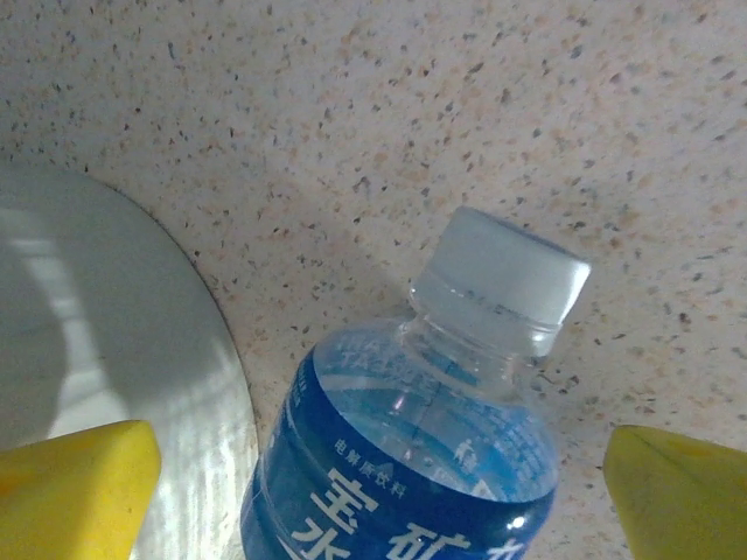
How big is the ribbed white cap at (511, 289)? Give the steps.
Physical span: about 2.8 cm
Opposite edges: (436, 252), (565, 317)
Span in the image = sqrt((565 - 436)^2 + (317 - 252)^2) = 144 px
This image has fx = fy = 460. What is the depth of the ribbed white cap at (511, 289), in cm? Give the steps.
Distance from the camera = focal length * physical span / span in the image = 460 * 2.8 / 144 = 8.9 cm
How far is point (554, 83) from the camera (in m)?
0.118
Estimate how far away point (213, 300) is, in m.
0.161
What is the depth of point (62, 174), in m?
0.164
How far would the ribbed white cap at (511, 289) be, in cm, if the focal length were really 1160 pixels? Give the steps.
Distance from the camera = focal length * physical span / span in the image = 1160 * 2.8 / 144 = 22.6 cm
